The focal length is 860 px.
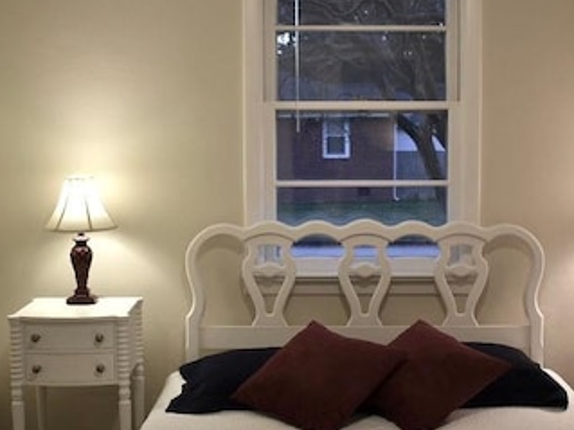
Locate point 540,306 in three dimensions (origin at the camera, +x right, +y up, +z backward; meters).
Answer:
(1.05, -0.38, -3.51)

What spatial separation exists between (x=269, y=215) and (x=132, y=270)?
61cm

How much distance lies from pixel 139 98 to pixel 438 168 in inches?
49.4

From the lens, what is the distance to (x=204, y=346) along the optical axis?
134 inches

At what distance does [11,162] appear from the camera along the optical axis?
140 inches

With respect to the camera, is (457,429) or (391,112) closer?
(457,429)

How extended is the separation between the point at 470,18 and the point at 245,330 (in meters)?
1.53

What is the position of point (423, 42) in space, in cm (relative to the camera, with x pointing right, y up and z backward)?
(57, 71, -353)

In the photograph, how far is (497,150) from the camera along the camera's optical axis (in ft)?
11.3

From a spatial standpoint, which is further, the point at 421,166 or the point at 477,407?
the point at 421,166

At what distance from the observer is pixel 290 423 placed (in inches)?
107

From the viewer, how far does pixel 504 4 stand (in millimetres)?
3424

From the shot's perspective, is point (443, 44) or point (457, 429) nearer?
point (457, 429)

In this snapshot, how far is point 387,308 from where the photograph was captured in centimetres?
349

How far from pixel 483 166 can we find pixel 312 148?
2.31 feet

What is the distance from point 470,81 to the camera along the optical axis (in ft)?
11.2

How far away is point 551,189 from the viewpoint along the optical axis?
346cm

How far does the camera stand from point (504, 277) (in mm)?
3488

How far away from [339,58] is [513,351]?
4.49 feet

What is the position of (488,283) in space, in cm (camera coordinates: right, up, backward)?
(83, -28, -350)

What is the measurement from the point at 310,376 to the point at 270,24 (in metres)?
1.50
